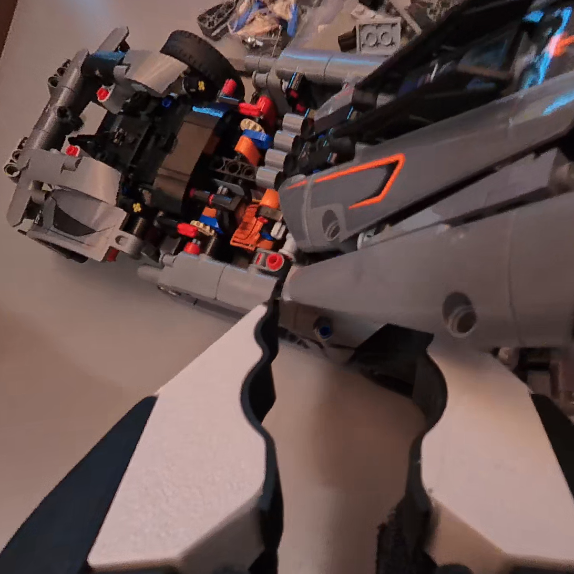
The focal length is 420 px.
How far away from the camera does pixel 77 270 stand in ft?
0.833

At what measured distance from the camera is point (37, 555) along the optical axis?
0.062 meters

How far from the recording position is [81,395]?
22.3 cm

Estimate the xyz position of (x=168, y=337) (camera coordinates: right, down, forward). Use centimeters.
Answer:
(-5.8, 2.9, 22.3)

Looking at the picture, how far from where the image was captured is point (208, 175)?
203 mm

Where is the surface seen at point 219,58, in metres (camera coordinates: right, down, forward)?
(-0.027, -0.101, 0.218)

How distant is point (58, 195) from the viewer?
0.216 metres

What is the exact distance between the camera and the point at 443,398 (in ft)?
0.282

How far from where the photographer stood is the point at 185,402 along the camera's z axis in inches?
3.58

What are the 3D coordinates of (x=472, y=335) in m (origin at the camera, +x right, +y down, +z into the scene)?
(0.037, 0.010, 0.078)

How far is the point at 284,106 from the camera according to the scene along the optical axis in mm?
215

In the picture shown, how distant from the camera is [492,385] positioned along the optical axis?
87 millimetres
